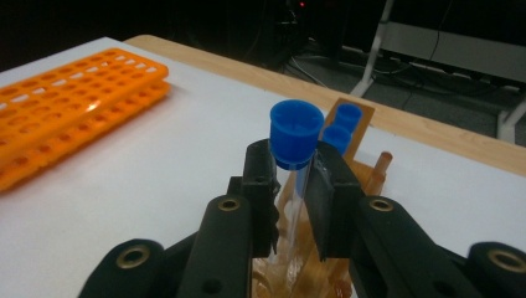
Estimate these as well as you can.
Prompt: Estimate the true distance between the blue cap near 297,117 and the orange rack near 62,106. Answer in inches. Roughly is fine.
Response: About 13 inches apart.

